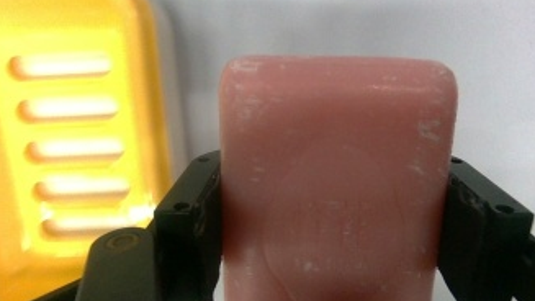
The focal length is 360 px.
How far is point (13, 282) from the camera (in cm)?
14.5
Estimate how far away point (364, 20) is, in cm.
14.1
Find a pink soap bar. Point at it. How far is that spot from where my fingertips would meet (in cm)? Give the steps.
Where the fingertips would meet: pixel (316, 189), depth ≈ 11.2 cm
Pink soap bar: pixel (336, 123), depth ≈ 7.4 cm
Forward = object depth - fingertip depth = 7.4 - 11.2 = -3.8 cm
Right of the fingertips ≈ 0.1 cm
Down from the fingertips ≈ -1.6 cm
Distance = sqrt(forward^2 + right^2 + down^2) = sqrt((-3.8)^2 + 0.1^2 + (-1.6)^2) = 4.1 cm
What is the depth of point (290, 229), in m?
0.078
